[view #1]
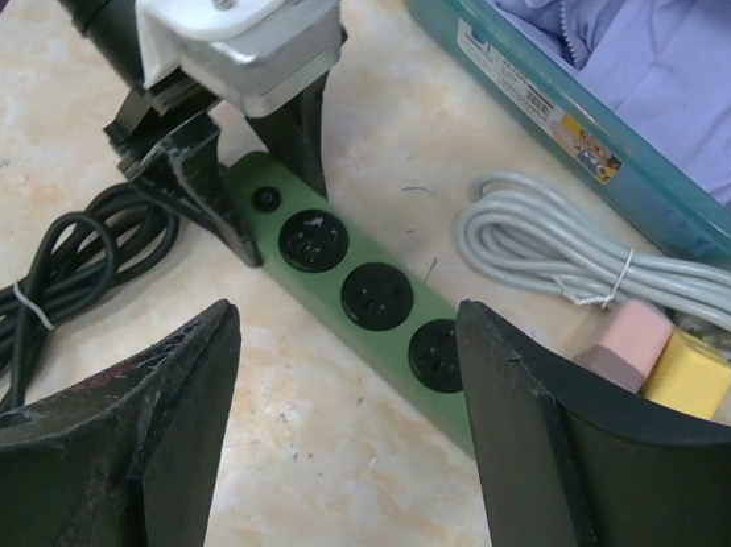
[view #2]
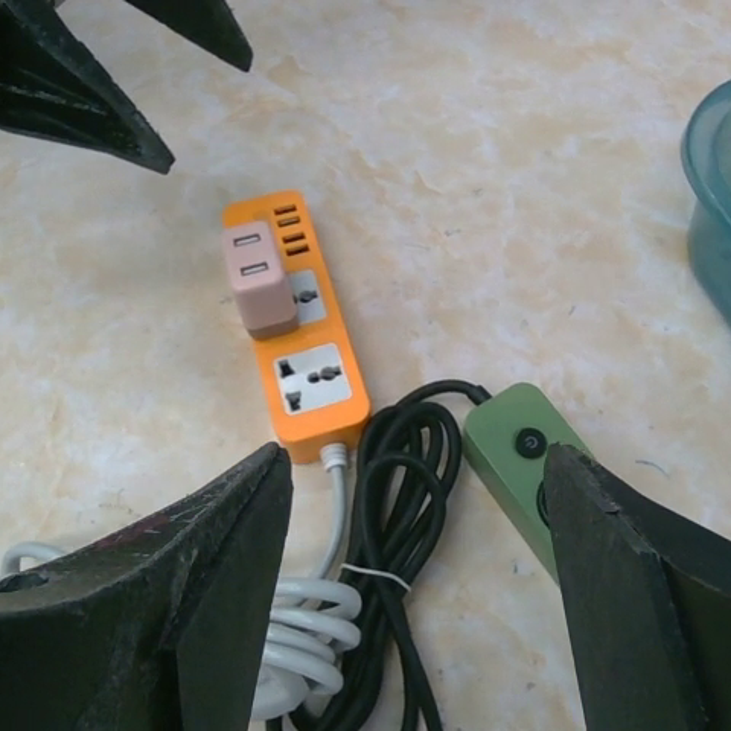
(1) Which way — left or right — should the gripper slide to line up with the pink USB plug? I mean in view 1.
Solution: Right.
